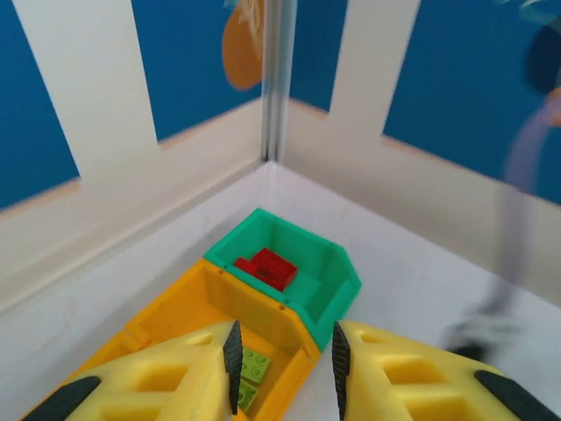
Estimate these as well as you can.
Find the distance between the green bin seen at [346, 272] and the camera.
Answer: around 0.469 meters
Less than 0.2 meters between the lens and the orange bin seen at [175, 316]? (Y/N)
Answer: N
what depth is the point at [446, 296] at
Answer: around 0.512 meters
